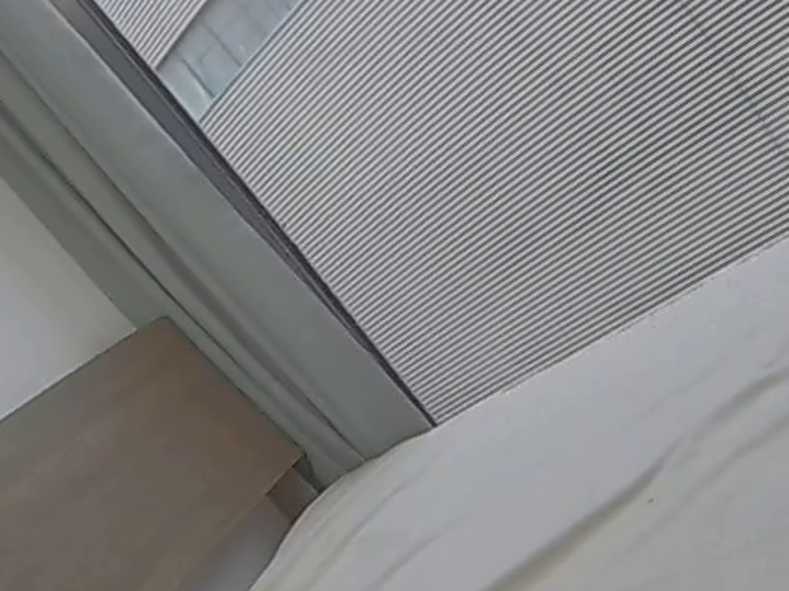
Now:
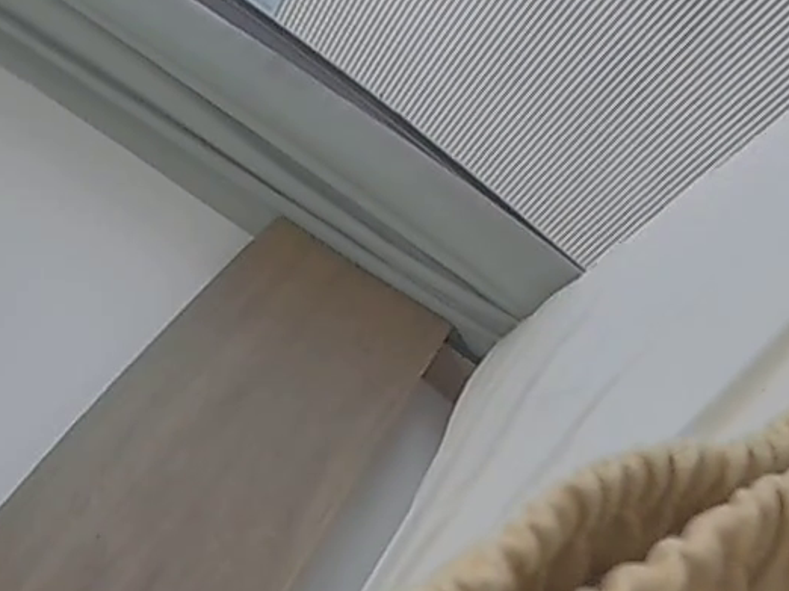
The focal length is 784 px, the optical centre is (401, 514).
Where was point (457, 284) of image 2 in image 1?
[315, 415]
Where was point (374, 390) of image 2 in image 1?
[218, 498]
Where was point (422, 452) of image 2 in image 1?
[249, 568]
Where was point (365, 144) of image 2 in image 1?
[256, 268]
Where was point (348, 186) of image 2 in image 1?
[233, 303]
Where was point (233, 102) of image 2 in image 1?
[145, 200]
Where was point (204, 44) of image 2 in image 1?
[131, 140]
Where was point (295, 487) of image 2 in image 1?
[123, 578]
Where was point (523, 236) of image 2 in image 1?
[386, 383]
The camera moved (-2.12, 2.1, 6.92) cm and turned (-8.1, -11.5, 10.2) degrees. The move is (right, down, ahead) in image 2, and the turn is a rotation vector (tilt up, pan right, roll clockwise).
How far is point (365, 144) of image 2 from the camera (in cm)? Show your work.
Match in image 1: (256, 268)
Lens distortion: too large to triangulate
Depth ≈ 120.2 cm
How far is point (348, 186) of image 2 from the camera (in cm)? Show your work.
Match in image 1: (233, 303)
Lens distortion: too large to triangulate
Depth ≈ 125.0 cm
